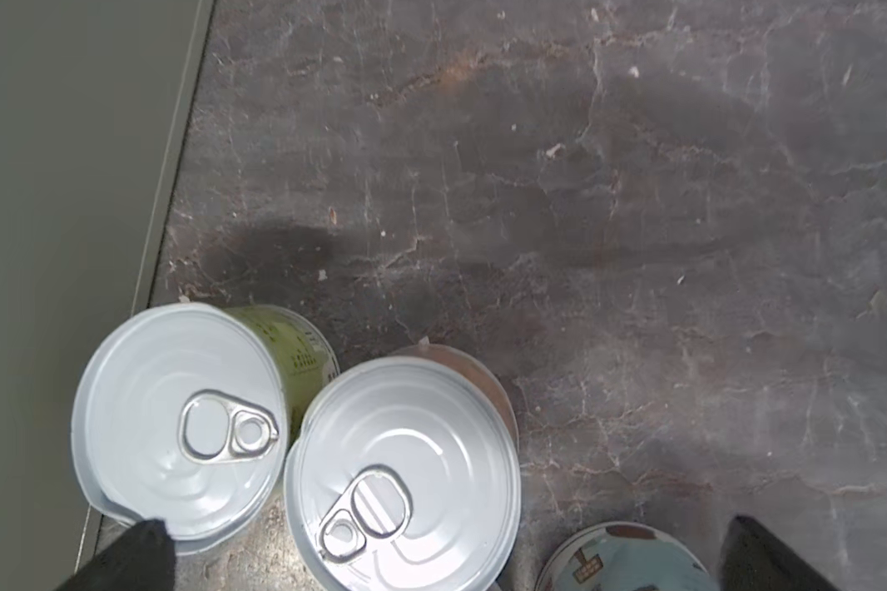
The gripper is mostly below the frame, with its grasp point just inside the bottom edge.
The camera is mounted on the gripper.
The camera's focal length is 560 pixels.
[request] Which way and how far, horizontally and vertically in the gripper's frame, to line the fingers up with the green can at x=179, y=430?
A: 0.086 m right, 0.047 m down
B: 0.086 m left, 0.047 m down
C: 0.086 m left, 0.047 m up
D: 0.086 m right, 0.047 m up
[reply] B
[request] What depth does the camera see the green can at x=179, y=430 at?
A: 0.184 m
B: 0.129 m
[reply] A
